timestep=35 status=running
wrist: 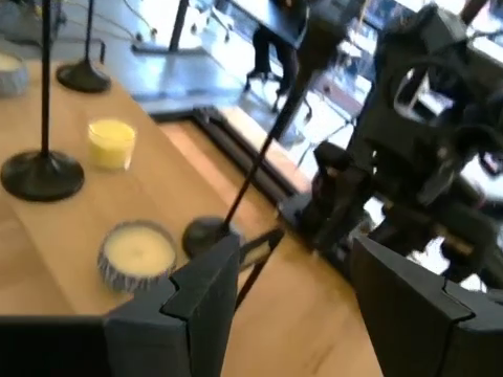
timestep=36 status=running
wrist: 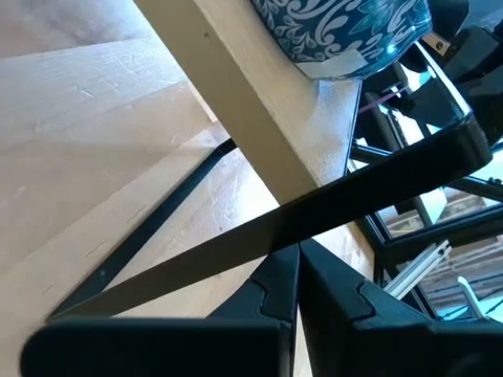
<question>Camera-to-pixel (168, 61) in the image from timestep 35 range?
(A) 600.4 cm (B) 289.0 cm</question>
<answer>(B) 289.0 cm</answer>
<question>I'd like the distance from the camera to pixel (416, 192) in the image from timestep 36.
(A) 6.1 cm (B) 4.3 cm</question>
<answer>(A) 6.1 cm</answer>
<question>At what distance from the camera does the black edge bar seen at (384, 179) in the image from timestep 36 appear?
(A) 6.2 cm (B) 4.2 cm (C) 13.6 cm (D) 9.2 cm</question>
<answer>(A) 6.2 cm</answer>
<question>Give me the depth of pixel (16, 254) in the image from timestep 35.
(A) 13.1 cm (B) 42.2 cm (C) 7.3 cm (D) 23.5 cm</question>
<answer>(B) 42.2 cm</answer>
